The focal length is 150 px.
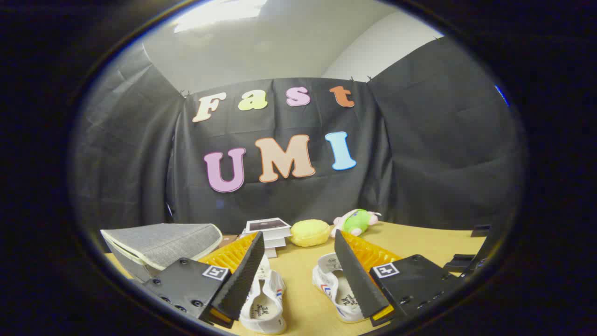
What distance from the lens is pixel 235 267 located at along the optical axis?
0.247 ft

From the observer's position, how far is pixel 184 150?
895mm

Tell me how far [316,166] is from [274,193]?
0.34m

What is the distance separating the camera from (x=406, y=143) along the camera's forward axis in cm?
90.1

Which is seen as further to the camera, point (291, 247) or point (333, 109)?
point (333, 109)

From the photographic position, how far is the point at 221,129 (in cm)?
99.2

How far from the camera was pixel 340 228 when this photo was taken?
1.825 ft

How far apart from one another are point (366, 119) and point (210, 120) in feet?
4.18

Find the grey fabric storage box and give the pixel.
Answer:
[163, 242]

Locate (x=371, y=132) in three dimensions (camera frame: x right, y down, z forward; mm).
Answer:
(540, -370, 1067)

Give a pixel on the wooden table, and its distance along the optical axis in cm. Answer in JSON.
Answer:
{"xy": [419, 242], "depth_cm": 30.2}

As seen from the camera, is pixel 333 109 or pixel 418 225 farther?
pixel 333 109

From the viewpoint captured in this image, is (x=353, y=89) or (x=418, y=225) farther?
(x=353, y=89)

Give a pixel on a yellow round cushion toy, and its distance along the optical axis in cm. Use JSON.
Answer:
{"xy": [309, 232], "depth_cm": 49.5}

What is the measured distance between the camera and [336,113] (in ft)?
3.75

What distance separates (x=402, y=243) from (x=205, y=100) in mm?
1706

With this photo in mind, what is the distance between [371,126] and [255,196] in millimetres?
1041

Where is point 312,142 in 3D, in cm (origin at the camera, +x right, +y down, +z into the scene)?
(7.4, -25.1, 105.3)

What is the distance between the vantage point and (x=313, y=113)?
1116 millimetres

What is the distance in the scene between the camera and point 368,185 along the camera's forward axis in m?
0.99
